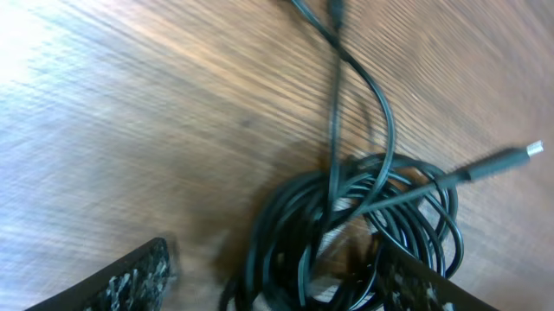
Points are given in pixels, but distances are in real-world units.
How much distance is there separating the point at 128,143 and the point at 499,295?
26.0 cm

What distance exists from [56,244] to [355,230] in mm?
120

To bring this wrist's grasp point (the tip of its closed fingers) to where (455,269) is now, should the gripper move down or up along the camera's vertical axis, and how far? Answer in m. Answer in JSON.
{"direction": "down", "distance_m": 0.036}

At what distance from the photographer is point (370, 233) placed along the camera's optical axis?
0.143m

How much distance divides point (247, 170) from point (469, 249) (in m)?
0.164

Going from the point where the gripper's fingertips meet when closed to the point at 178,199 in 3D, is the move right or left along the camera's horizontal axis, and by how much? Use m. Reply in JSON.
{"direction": "left", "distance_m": 0.036}

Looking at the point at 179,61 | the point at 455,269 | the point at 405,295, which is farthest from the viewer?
the point at 455,269

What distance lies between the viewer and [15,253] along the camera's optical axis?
8.6 cm

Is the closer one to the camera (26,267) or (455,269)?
(26,267)

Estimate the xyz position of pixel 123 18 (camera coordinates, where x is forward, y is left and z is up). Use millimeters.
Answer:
(93, 52, 46)

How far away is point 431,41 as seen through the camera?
15.3 cm

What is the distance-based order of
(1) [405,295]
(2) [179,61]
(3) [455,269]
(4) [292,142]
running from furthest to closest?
(3) [455,269], (4) [292,142], (2) [179,61], (1) [405,295]

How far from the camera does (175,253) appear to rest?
0.348ft

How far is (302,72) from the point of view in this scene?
0.122m

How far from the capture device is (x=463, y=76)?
166mm

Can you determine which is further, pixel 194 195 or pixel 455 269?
pixel 455 269

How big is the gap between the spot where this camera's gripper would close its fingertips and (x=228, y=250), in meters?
0.027

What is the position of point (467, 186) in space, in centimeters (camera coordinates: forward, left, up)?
(17.6, -12.0, -1.9)

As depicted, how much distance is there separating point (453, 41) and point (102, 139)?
0.183 metres

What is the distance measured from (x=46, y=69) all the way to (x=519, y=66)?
0.260 metres

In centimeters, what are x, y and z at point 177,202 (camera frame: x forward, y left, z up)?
(10.5, 3.7, -1.7)

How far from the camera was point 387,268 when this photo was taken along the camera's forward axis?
8.9 cm

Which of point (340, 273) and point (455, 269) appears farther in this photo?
point (455, 269)

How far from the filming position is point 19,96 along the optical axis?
0.084 meters

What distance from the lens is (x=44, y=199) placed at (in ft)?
0.289

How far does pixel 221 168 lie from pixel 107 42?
2.25 inches

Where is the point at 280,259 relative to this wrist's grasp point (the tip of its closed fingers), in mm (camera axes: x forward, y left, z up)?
(25, -2, -11)
